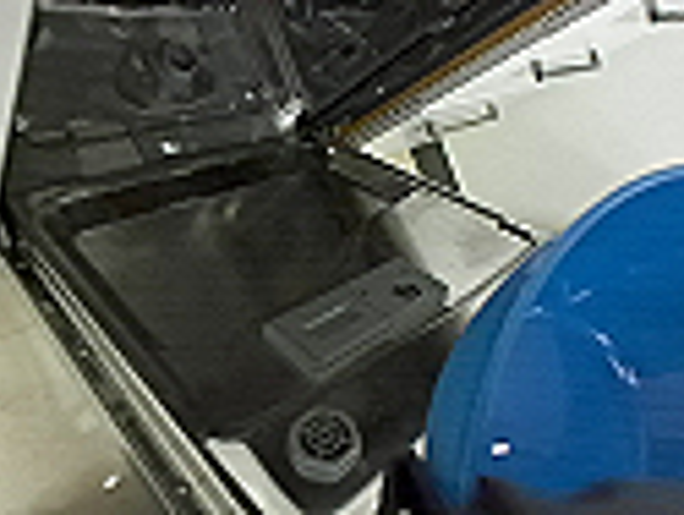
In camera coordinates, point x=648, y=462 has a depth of 205 millimetres.
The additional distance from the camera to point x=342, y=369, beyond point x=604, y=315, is 233 millimetres.
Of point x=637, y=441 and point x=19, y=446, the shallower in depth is point x=637, y=441.
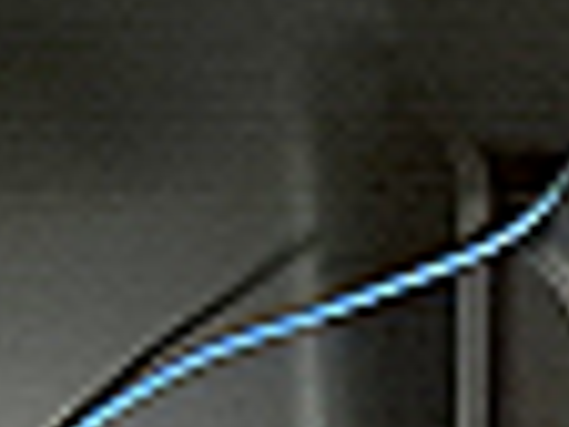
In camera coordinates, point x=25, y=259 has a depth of 269 millimetres.
